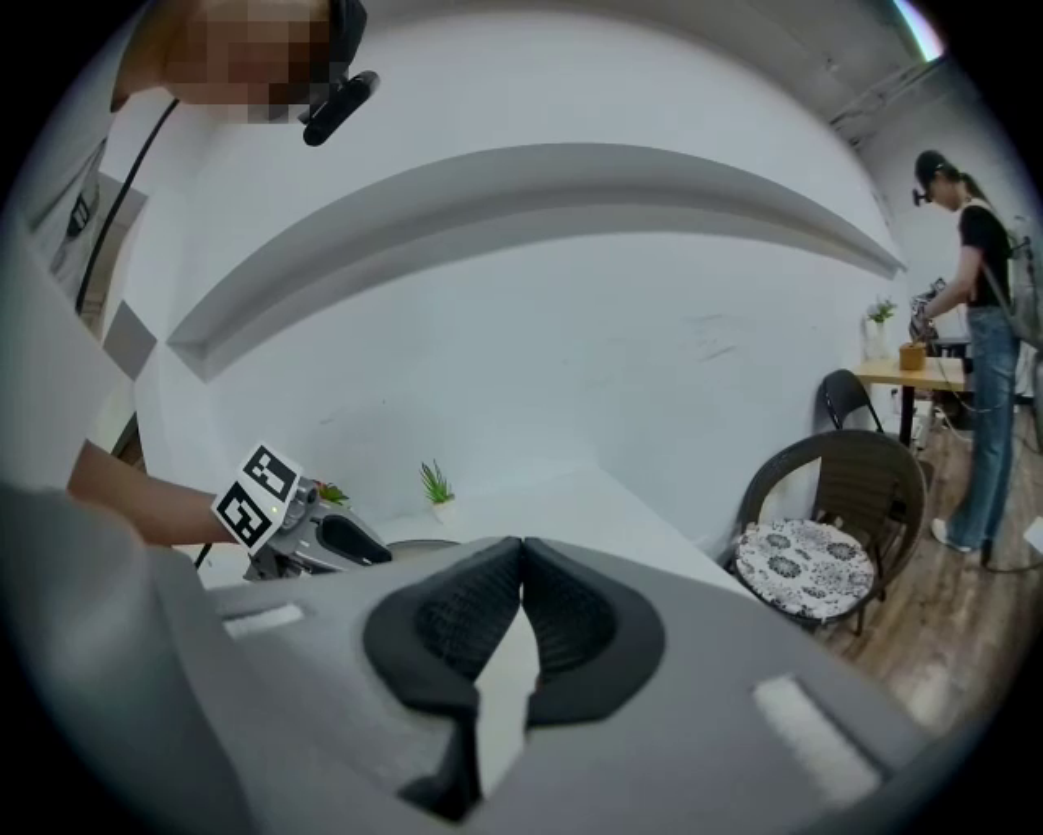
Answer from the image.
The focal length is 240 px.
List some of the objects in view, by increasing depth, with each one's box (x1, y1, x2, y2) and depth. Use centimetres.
green potted plant: [315, 481, 350, 509]; 46.9 cm
green potted plant: [420, 460, 455, 524]; 49.8 cm

